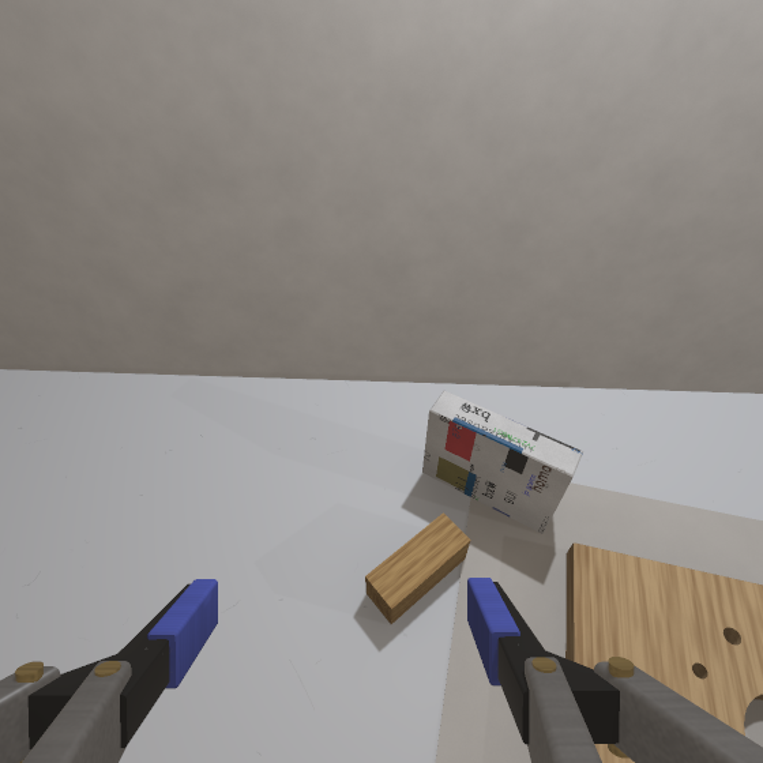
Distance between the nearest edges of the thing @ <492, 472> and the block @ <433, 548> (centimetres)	3.3
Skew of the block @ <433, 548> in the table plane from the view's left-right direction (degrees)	40
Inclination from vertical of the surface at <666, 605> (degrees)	90
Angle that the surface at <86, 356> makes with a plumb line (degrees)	0
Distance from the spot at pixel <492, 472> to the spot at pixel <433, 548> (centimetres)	5.8
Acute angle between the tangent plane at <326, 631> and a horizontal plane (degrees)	0
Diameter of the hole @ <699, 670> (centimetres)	0.7
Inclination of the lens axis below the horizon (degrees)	48
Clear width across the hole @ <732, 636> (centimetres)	0.9
